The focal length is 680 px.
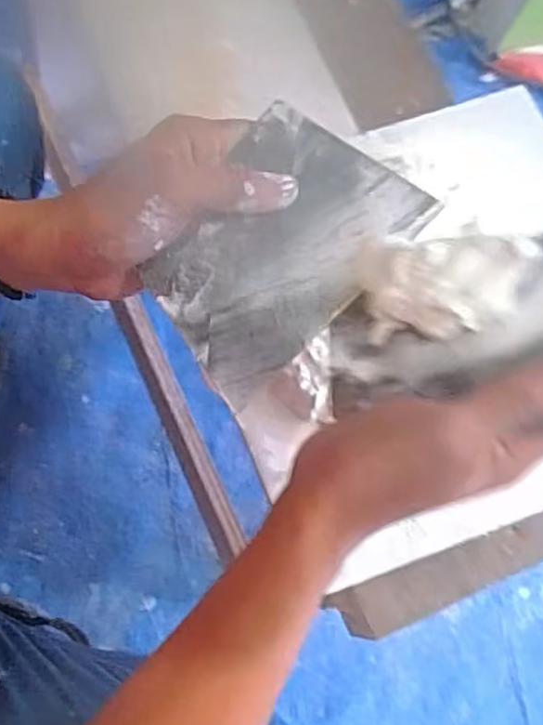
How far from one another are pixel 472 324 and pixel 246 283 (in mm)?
112

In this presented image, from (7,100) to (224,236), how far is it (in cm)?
26.1

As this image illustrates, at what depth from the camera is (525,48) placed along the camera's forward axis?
3.885ft

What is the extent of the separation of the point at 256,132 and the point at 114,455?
0.59 meters

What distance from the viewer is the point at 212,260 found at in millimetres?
361

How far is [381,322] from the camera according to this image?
348 millimetres

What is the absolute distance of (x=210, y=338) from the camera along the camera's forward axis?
0.36 m

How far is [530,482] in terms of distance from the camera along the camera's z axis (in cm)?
48.1

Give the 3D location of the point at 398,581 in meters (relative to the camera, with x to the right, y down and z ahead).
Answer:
(0.077, 0.142, 0.443)

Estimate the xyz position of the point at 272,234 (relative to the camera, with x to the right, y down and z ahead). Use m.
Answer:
(-0.003, -0.065, 0.367)

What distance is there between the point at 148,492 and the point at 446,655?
427 millimetres

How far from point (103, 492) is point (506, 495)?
53.2cm

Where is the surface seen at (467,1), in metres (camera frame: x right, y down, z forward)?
(0.297, -0.573, 1.223)

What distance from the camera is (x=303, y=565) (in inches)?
12.21

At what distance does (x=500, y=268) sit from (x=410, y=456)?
0.328 ft

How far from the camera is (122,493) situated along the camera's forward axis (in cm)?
85.2

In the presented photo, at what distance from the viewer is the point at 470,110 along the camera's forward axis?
57.3 centimetres

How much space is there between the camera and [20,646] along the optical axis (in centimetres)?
43.1
